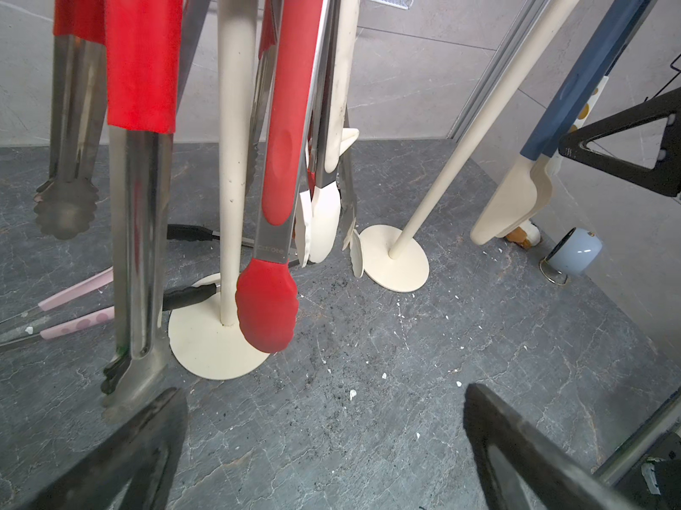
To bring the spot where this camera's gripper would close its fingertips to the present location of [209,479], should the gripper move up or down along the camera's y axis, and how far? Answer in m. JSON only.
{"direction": "down", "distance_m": 0.160}

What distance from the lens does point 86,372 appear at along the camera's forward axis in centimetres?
29.7

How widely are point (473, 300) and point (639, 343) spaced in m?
0.338

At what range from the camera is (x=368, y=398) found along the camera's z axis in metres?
0.370

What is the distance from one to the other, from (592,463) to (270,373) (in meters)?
0.441

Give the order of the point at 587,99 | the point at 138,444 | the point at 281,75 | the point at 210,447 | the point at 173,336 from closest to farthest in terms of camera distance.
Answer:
1. the point at 138,444
2. the point at 281,75
3. the point at 587,99
4. the point at 210,447
5. the point at 173,336

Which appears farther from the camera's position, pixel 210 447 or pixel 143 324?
pixel 210 447

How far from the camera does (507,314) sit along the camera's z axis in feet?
1.714

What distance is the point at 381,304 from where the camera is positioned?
45.9cm

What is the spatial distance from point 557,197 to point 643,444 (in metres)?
0.497

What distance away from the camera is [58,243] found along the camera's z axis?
36.5 centimetres

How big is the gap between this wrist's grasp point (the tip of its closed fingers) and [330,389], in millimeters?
288

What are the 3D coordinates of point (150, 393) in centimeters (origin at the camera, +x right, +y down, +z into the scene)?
(-13.8, 9.4, 20.2)

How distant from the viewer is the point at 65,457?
25.9cm

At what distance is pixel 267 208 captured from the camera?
4.94 inches

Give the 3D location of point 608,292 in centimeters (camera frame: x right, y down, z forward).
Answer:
(60.6, 7.8, 68.8)

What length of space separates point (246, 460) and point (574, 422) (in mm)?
452

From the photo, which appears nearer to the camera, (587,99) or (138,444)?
(138,444)

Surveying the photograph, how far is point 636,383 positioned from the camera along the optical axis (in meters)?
0.512

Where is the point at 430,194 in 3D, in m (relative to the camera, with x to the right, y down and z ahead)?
(0.125, -0.080, 0.404)

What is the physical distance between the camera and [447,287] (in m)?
0.520

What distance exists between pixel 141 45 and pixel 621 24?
0.322 meters

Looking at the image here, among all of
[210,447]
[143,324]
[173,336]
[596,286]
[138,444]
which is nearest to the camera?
[138,444]

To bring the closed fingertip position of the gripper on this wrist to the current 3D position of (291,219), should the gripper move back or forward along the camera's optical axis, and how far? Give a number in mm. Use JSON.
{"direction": "forward", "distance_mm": 33}

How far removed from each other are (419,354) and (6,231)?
0.589m

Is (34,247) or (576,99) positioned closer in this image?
(576,99)

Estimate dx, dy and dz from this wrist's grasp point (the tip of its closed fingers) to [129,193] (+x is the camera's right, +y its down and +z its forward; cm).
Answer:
(-8.4, -7.1, 1.8)
